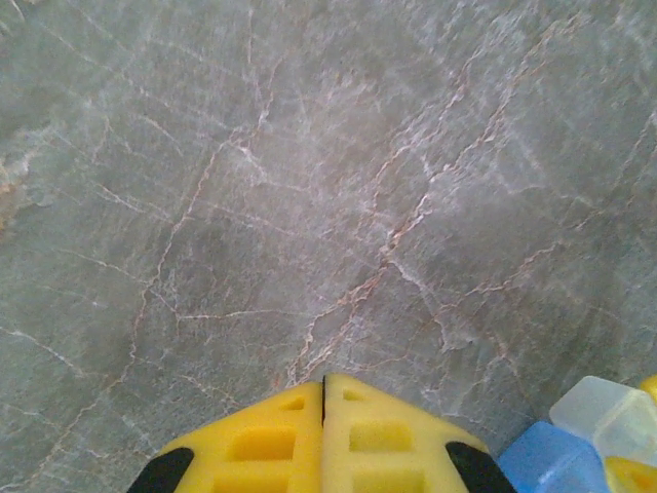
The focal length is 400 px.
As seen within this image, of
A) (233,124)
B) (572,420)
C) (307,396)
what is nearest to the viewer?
(307,396)

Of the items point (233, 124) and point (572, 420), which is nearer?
point (233, 124)

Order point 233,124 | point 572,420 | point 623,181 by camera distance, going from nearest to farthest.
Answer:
point 233,124 < point 572,420 < point 623,181

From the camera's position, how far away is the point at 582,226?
0.538 feet

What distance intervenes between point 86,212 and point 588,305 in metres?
0.19

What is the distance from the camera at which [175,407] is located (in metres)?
0.12

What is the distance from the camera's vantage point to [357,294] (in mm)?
137

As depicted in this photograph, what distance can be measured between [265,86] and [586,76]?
13.4 centimetres

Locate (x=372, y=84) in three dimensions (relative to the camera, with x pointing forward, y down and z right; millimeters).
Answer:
(139, -56, 17)

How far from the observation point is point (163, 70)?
121 millimetres

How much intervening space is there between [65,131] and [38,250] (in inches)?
1.34

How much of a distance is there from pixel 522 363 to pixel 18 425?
167 mm

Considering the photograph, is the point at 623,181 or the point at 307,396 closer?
the point at 307,396

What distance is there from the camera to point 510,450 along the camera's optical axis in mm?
152

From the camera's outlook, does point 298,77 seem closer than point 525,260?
Yes

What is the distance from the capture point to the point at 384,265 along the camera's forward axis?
0.14m

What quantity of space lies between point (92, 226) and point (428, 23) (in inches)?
5.21

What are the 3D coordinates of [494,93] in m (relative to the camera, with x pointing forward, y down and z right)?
(0.153, -0.058, 0.065)

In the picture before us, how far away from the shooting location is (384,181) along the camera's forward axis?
0.460ft

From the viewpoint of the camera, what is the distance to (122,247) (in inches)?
4.62

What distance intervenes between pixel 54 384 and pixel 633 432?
0.19 metres

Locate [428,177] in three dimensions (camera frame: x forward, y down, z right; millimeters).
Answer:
(145, -25, 38)

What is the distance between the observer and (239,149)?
0.13 meters
